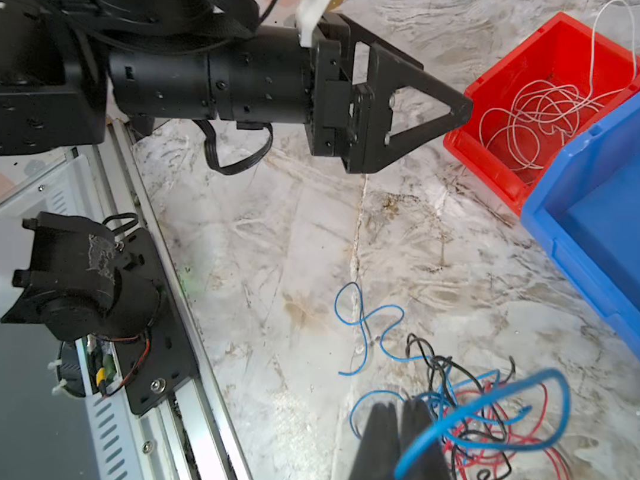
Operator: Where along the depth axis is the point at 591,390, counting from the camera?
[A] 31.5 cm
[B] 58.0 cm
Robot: A
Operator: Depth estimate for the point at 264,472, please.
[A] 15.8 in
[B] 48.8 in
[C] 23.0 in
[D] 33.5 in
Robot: A
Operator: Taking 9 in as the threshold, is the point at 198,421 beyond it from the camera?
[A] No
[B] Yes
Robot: B
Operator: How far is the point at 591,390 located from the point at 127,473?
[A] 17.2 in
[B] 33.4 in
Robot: A
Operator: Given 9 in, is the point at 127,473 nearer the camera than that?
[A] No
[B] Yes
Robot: A
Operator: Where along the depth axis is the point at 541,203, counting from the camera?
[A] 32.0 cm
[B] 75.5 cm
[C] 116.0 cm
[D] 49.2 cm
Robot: A
